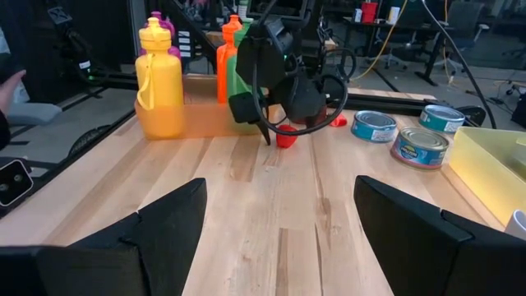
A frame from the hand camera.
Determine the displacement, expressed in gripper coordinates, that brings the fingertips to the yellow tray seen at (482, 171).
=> 308 mm right / 112 mm down / 249 mm forward
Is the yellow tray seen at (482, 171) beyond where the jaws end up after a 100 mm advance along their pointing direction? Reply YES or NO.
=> YES
